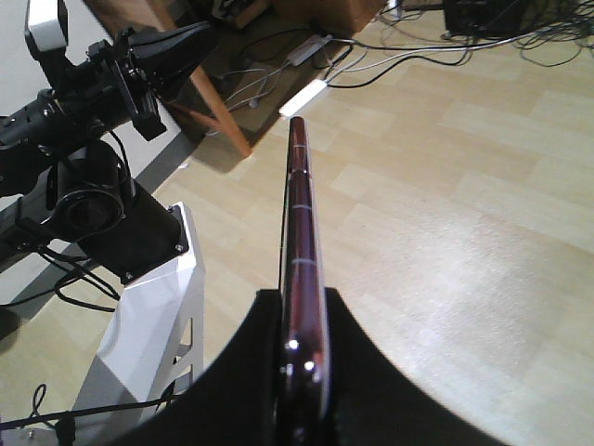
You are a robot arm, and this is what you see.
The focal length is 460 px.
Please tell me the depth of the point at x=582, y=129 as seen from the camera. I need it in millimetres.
I'd say 1279 mm.
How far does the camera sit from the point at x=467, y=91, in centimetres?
That's 153.8 cm.
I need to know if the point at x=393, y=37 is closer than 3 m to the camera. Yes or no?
Yes.
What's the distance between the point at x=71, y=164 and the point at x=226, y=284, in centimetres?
Roughly 110.6 cm.
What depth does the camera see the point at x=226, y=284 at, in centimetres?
150.5 cm.
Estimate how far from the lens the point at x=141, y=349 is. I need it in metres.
Close to 0.513 m.
